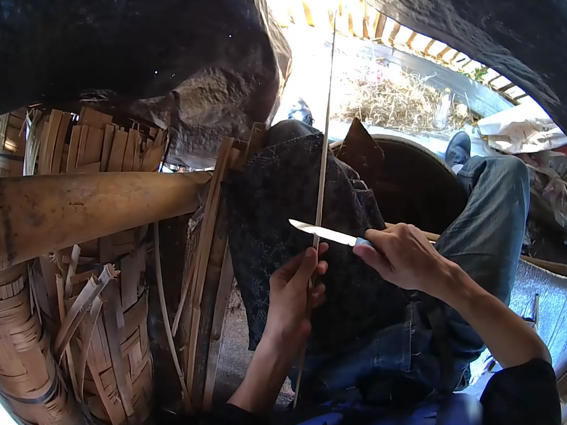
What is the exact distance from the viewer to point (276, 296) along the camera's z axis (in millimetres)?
293

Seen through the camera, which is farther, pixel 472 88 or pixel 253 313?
pixel 472 88

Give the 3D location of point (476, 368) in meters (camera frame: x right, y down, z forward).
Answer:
(0.482, 0.419, 0.393)

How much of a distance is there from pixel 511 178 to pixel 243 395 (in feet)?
1.882

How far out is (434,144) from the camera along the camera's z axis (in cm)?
83.6

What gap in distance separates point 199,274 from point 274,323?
11.31 inches

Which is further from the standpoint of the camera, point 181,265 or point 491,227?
point 181,265

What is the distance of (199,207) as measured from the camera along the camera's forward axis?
462 mm

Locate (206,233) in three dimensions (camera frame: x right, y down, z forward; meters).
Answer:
(-0.158, 0.044, 0.489)

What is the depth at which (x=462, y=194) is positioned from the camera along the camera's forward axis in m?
0.546

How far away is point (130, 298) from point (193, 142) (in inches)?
20.16

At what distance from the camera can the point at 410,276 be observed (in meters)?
0.278

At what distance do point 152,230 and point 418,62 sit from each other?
113.5cm

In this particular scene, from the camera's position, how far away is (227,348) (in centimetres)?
54.0

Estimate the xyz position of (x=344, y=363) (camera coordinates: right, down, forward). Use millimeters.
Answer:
(80, 213, 290)

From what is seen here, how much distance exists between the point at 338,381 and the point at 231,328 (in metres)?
0.317

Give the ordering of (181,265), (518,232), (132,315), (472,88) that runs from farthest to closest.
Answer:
(472,88) > (181,265) > (132,315) > (518,232)

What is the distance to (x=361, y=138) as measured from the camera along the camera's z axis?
21.90 inches

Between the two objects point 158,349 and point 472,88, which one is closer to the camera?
point 158,349

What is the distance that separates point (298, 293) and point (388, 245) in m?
0.126

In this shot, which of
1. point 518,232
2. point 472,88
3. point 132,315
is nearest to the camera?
point 518,232

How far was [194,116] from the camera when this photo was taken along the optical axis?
2.118 feet

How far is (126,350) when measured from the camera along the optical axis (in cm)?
38.6
